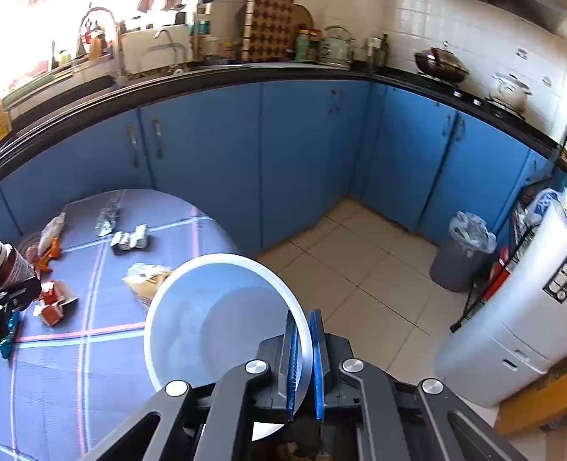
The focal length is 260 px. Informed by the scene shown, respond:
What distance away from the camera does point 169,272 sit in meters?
0.26

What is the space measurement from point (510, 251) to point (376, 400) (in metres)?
0.91

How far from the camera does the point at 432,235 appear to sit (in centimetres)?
123.6

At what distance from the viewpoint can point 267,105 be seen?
749 millimetres

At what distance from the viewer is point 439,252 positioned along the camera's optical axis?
40.90 inches

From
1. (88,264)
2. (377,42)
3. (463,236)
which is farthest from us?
(377,42)

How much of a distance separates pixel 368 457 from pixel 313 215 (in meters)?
1.26

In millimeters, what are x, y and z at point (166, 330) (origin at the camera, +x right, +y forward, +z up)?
(-62, 116, -50)

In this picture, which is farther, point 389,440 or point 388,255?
point 388,255

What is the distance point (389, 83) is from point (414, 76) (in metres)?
0.41

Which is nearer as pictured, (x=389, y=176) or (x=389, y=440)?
(x=389, y=440)

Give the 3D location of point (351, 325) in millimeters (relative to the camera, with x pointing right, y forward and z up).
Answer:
(257, 900, -361)

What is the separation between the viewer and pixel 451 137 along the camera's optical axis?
934 mm

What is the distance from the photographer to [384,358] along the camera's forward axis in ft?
2.59

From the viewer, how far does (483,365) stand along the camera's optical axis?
537mm

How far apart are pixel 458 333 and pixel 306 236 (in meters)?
0.84

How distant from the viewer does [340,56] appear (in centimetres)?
118.3

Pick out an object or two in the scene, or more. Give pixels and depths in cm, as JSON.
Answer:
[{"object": "grey bin", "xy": [465, 252], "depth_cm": 87.2}, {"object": "blue cabinets", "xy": [303, 156], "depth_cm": 100.6}, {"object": "blue-and-white paper bowl", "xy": [219, 323], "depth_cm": 14.2}]
